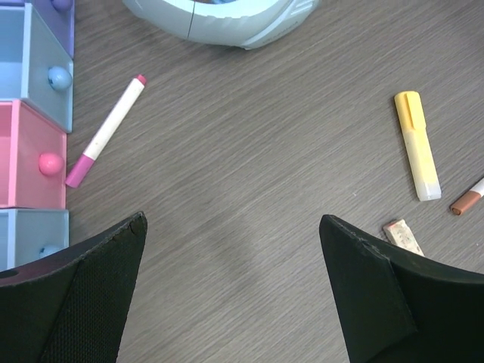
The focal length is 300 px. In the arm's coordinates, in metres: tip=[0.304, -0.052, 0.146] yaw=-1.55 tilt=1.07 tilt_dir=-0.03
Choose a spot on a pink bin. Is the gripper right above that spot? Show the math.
Pink bin: pixel (32, 144)
Going straight down, the gripper lands at: (224, 228)
Gap right in the image ≈ -0.145 m
Gap up in the image ≈ 0.059 m
Image right, in the arm's axes = (cos(yaw), sin(yaw)) = (cos(-1.55), sin(-1.55)) = (0.021, -1.000)
Image up, in the arm's axes = (-sin(yaw), cos(yaw)) = (1.000, 0.021)
Move = gap right · image right + gap up · image up = -0.145 · (0.021, -1.000) + 0.059 · (1.000, 0.021) = (0.056, 0.146) m
Goal = tip + move = (0.304, -0.052) + (0.056, 0.146) = (0.360, 0.094) m
Length of the move = √(0.056² + 0.146²) = 0.156 m
Lined up (within 0.02 m)? 0.156 ≥ 0.02, so no
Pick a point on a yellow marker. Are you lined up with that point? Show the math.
Yellow marker: pixel (409, 103)
Going straight down, the gripper lands at: (224, 228)
Gap right in the image ≈ 0.191 m
Gap up in the image ≈ 0.127 m
Image right, in the arm's axes = (cos(yaw), sin(yaw)) = (cos(-1.55), sin(-1.55)) = (0.021, -1.000)
Image up, in the arm's axes = (-sin(yaw), cos(yaw)) = (1.000, 0.021)
Move = gap right · image right + gap up · image up = 0.191 · (0.021, -1.000) + 0.127 · (1.000, 0.021) = (0.131, -0.188) m
Goal = tip + move = (0.304, -0.052) + (0.131, -0.188) = (0.435, -0.240) m
Length of the move = √(0.131² + (-0.188)²) = 0.229 m
Lined up (within 0.02 m)? 0.229 ≥ 0.02, so no
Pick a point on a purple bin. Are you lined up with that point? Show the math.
Purple bin: pixel (56, 13)
Going straight down, the gripper lands at: (224, 228)
Gap right in the image ≈ -0.150 m
Gap up in the image ≈ 0.183 m
Image right, in the arm's axes = (cos(yaw), sin(yaw)) = (cos(-1.55), sin(-1.55)) = (0.021, -1.000)
Image up, in the arm's axes = (-sin(yaw), cos(yaw)) = (1.000, 0.021)
Move = gap right · image right + gap up · image up = -0.150 · (0.021, -1.000) + 0.183 · (1.000, 0.021) = (0.180, 0.154) m
Goal = tip + move = (0.304, -0.052) + (0.180, 0.154) = (0.484, 0.102) m
Length of the move = √(0.180² + 0.154²) = 0.237 m
Lined up (within 0.02 m)? 0.237 ≥ 0.02, so no
